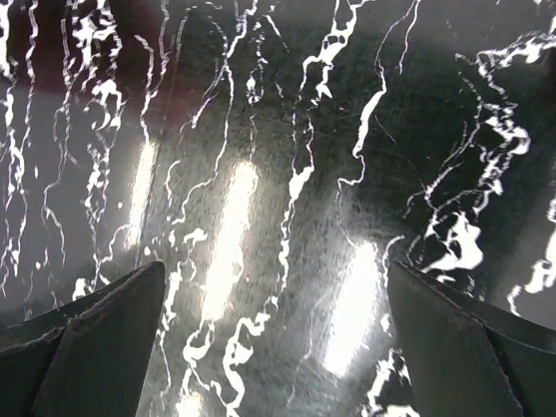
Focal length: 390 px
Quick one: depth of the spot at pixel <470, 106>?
Roughly 25.9 cm from the viewpoint.
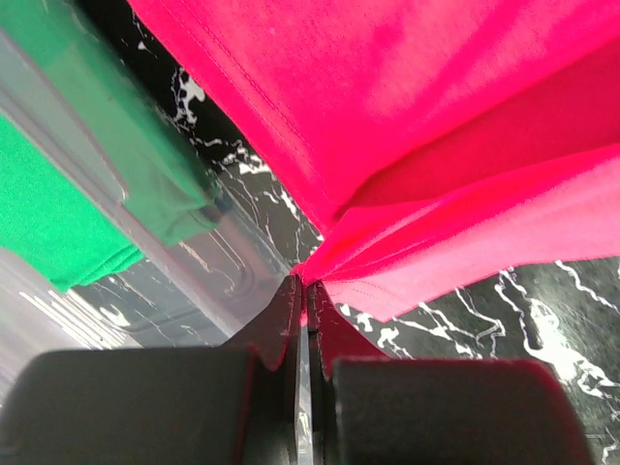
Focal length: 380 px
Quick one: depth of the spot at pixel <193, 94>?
Roughly 18.6 cm from the viewpoint.
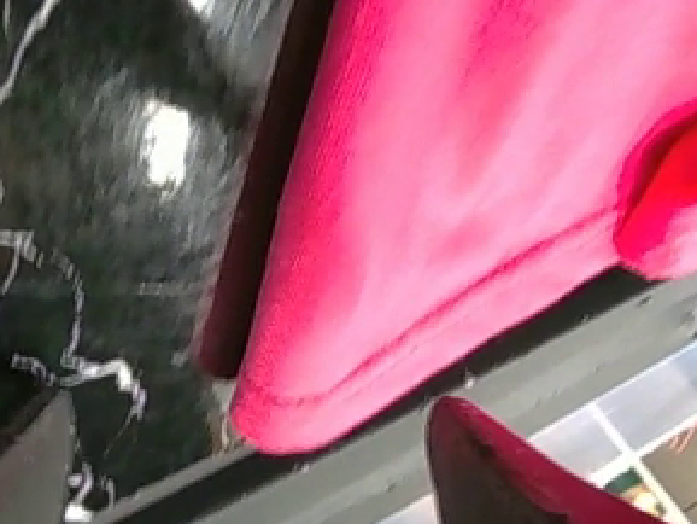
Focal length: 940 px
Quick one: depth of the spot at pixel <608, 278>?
Roughly 31.3 cm from the viewpoint.
